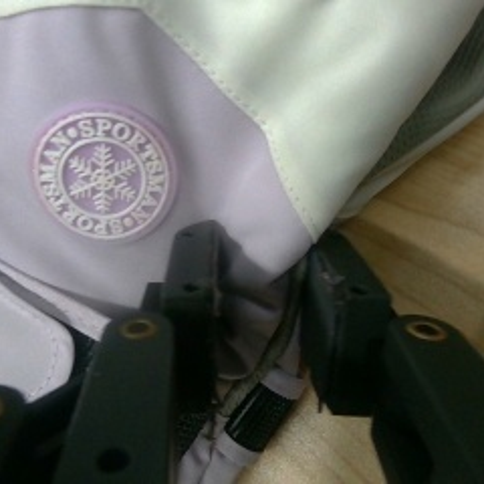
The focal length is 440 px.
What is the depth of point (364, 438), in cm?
10.6
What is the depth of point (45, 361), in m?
0.097
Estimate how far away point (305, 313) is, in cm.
9.2
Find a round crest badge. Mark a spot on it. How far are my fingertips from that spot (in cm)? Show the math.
Where the fingertips would meet: at (247, 267), depth: about 11.2 cm
Round crest badge: at (101, 166), depth: about 9.3 cm
Forward = object depth - fingertip depth = 9.3 - 11.2 = -1.9 cm
Right of the fingertips: about -3.2 cm
Down from the fingertips: about -2.2 cm
Distance = sqrt(forward^2 + right^2 + down^2) = sqrt((-1.9)^2 + (-3.2)^2 + (-2.2)^2) = 4.3 cm
